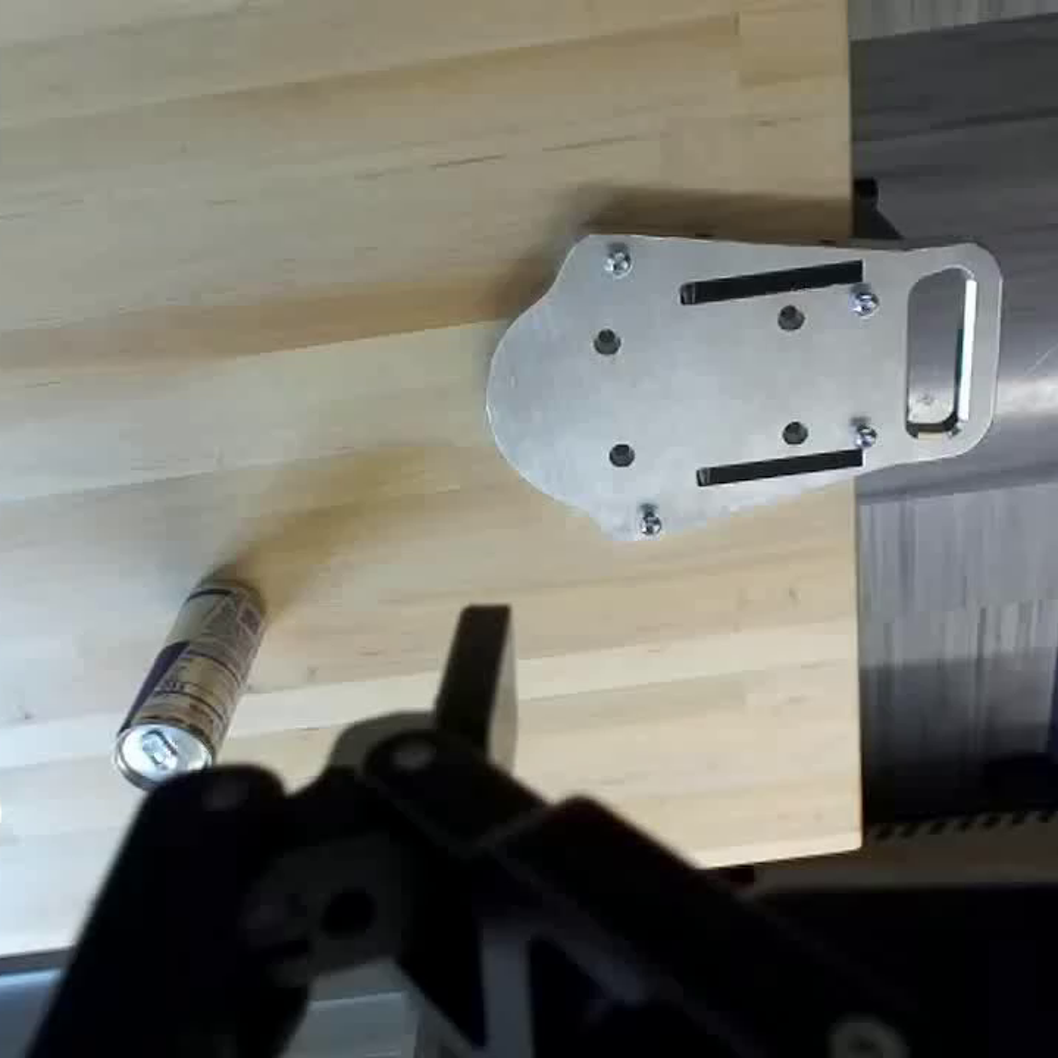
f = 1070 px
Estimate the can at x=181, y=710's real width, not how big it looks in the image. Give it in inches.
2.0 in
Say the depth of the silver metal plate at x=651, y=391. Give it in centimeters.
59.6 cm
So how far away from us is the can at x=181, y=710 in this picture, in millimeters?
570 mm
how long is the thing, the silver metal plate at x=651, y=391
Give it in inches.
11.3 in
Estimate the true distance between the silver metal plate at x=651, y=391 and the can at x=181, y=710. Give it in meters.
0.306 m
